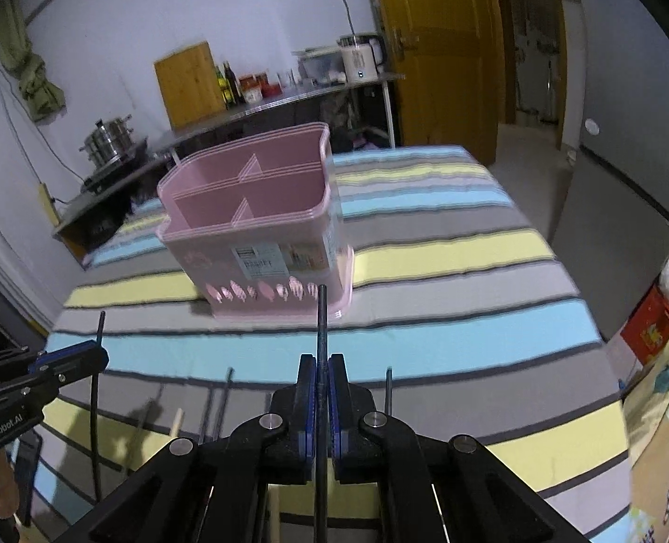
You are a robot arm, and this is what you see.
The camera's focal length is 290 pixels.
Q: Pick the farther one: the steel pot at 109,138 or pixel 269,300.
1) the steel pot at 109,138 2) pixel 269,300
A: 1
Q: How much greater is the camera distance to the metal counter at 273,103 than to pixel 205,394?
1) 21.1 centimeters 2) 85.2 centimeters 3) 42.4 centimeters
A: 2
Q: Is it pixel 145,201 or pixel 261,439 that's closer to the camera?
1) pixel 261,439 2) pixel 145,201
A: 1
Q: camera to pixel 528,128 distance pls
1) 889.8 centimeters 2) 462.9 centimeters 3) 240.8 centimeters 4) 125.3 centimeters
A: 3
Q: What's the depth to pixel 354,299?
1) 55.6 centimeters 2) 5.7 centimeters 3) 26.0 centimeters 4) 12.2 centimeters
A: 3
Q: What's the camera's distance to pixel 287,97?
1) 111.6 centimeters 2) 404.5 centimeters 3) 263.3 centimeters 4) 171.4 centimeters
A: 1
